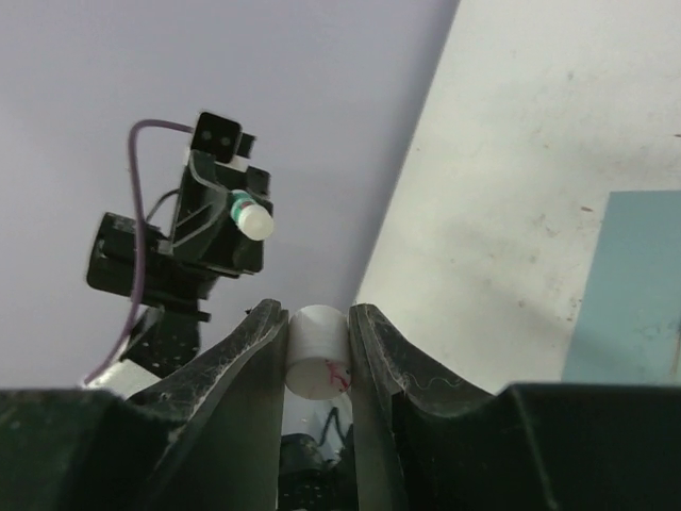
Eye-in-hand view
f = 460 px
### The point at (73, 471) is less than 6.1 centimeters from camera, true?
yep

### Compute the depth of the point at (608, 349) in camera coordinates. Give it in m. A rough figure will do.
~0.37 meters

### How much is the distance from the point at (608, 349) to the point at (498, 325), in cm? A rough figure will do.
~13 centimeters

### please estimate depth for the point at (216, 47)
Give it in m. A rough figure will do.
~0.68 meters

